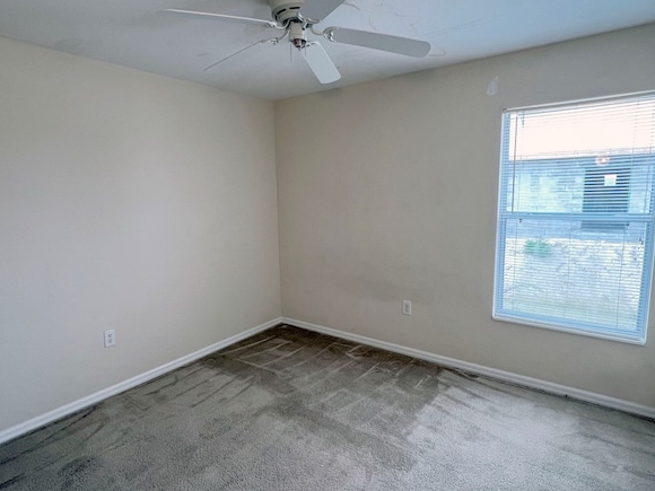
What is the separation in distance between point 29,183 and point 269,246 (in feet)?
7.10

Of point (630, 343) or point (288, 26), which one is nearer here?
point (288, 26)

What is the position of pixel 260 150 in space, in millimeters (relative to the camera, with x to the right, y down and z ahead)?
(-691, -976, 3764)

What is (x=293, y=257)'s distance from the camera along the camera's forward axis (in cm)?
401

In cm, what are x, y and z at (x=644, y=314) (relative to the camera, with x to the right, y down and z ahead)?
(197, 43, 234)

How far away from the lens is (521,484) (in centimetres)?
188

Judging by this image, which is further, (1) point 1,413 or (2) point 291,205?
(2) point 291,205

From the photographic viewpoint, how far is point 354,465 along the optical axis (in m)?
2.00

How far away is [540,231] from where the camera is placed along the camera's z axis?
8.69 ft

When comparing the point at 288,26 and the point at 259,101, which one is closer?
the point at 288,26

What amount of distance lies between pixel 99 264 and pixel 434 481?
2.52 metres

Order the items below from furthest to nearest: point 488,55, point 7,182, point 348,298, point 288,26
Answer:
point 348,298
point 488,55
point 7,182
point 288,26

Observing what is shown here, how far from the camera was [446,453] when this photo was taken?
2.10m

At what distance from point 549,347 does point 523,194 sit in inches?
43.5

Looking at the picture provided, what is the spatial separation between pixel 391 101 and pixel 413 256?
1.33 m

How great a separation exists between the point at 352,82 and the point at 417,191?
1.12 meters

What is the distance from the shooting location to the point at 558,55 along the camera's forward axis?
2.42m

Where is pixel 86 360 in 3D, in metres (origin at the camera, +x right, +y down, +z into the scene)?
(-1.70, 0.81, 2.58)

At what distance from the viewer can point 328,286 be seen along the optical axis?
149 inches

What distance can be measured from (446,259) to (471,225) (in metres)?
0.34

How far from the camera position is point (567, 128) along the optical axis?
2.47m

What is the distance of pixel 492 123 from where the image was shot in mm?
2691

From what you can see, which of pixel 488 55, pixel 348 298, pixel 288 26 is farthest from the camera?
pixel 348 298
